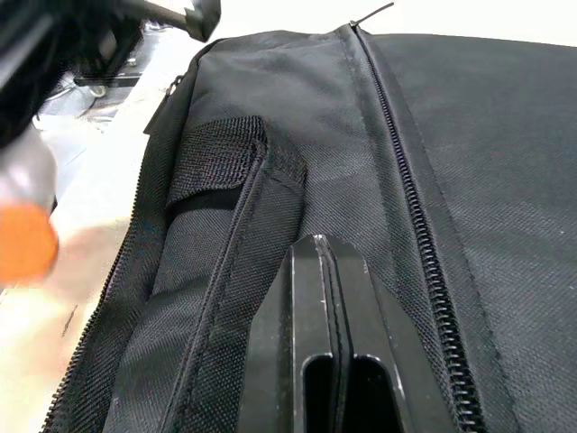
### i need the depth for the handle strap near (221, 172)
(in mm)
About 120 mm.

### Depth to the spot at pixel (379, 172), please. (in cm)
It's about 11.9 cm away.

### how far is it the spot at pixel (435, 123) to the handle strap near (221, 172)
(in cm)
Approximately 8.5 cm.

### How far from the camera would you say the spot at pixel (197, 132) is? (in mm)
The spot at pixel (197, 132) sits about 140 mm away.

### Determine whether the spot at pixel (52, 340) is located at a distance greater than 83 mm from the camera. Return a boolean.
true

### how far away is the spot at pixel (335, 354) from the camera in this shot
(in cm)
It's about 5.8 cm away.

